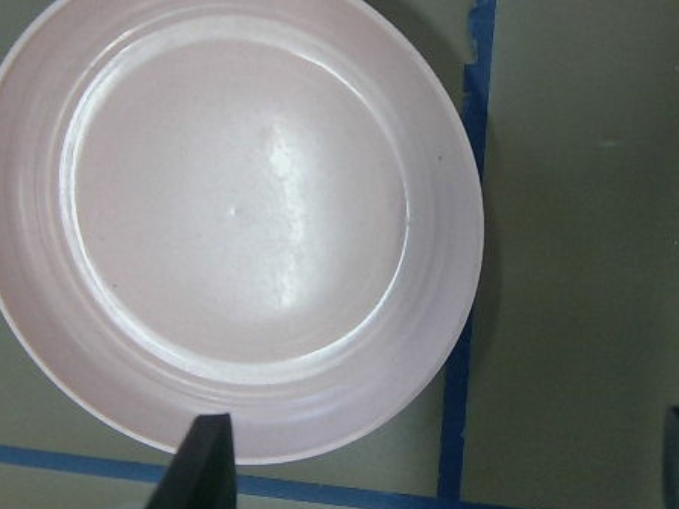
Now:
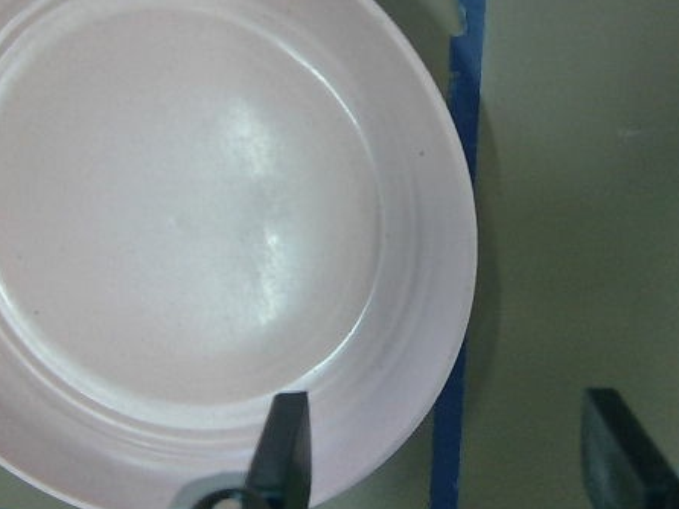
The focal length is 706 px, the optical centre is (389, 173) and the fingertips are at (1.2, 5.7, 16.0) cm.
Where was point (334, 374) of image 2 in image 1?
[363, 339]
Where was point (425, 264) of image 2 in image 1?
[440, 248]
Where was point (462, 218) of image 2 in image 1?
[471, 211]
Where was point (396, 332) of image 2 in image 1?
[415, 305]
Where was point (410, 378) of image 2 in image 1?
[426, 341]
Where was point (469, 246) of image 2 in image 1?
[477, 234]
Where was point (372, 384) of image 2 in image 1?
[395, 347]
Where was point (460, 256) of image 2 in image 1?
[469, 243]
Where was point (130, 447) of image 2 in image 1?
[190, 398]
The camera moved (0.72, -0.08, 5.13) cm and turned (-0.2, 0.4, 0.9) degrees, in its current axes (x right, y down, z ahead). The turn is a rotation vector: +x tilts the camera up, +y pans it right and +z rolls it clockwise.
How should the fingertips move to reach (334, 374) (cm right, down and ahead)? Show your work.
In image 1: (363, 339)
Lens distortion: small
Corrected for the turn = (363, 339) rotated by (0.2, -0.4, -0.9) degrees = (361, 337)
Shift in y = 337 - 374 = -37 px
Pixels from centre = 337 - 173 = 164 px
Depth = (focal length · move down - pixels from centre · move ahead) / shift = (706 · (-0.08) - 164 · 5.13) / (-37) = (-56.48 - 841.32) / (-37) = -897.8 / (-37) = 24.3 cm
Right of the camera = (x - centre x) · depth / focal length = (334 - 389) · 24.3 / 706 = -1.9 cm
Down from the camera = (y - centre y) · depth / focal length = (374 - 173) · 24.3 / 706 = 6.9 cm
From the fingertips = (right, down, depth) - fingertips = (-1.9, 6.9, 24.3) - (1.2, 5.7, 16.0) = (-3.1, 1.2, 8.3) cm
Would closing now pinch that exact spot? no
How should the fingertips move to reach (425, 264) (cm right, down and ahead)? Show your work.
In image 1: (440, 248)
Lens distortion: small
Corrected for the turn = (440, 248) rotated by (0.2, -0.4, -0.9) degrees = (436, 245)
Shift in y = 245 - 264 = -19 px
Pixels from centre = 245 - 173 = 72 px
Depth = (focal length · move down - pixels from centre · move ahead) / shift = (706 · (-0.08) - 72 · 5.13) / (-19) = (-56.48 - 369.36) / (-19) = -425.84 / (-19) = 22.4 cm
Right of the camera = (x - centre x) · depth / focal length = (425 - 389) · 22.4 / 706 = 1.1 cm
Down from the camera = (y - centre y) · depth / focal length = (264 - 173) · 22.4 / 706 = 2.9 cm
From the fingertips = (right, down, depth) - fingertips = (1.1, 2.9, 22.4) - (1.2, 5.7, 16.0) = (-0.1, -2.8, 6.4) cm
Would closing now pinch that exact spot? no
